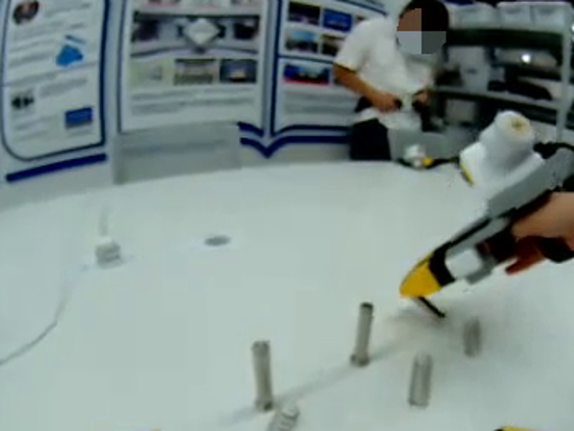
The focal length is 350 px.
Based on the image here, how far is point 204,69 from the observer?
6.717 ft

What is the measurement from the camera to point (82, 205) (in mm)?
773

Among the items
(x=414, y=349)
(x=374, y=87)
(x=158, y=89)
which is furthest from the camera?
(x=158, y=89)

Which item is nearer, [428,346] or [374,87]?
[428,346]

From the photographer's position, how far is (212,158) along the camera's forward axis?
1.137 meters

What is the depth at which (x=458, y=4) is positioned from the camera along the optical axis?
110.82 inches

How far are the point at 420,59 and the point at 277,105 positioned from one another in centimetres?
109.9

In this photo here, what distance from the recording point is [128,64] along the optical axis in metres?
1.810

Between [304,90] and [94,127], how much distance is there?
143.2cm

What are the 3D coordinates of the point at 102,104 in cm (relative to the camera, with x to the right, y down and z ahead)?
(-110.4, -70.0, 180.9)

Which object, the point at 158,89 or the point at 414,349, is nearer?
the point at 414,349

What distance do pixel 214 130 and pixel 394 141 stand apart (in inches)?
31.35

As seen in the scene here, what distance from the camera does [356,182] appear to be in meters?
0.973

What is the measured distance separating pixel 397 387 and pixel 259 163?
89.33 inches

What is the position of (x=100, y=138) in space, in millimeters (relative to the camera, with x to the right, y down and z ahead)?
(-1124, -500, 1866)

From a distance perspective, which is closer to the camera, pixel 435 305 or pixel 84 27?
pixel 435 305

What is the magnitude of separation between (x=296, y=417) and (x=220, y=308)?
16.6cm

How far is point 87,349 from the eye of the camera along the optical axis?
280 millimetres

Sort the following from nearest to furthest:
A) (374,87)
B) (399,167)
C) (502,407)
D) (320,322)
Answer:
(502,407) < (320,322) < (399,167) < (374,87)

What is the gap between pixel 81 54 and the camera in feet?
5.388

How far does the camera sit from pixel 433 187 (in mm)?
995

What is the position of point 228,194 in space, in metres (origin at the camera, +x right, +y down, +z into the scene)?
(-0.140, -0.053, 0.830)

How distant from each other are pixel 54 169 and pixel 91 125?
33.9 cm
